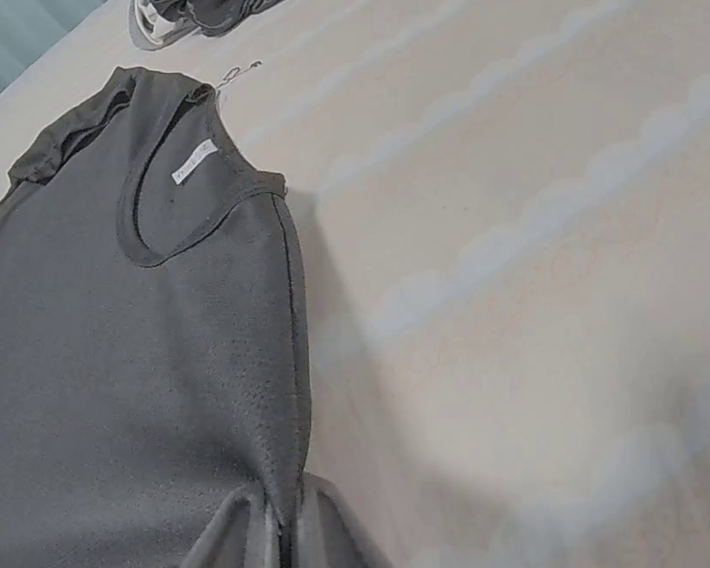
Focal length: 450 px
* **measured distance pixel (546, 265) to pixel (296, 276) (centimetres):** 8.2
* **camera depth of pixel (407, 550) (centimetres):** 11.0
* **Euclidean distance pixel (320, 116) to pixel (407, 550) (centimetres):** 20.0
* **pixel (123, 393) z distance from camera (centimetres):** 15.9
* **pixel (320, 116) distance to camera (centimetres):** 22.8
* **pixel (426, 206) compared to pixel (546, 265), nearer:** pixel (546, 265)
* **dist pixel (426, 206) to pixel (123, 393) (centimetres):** 13.9
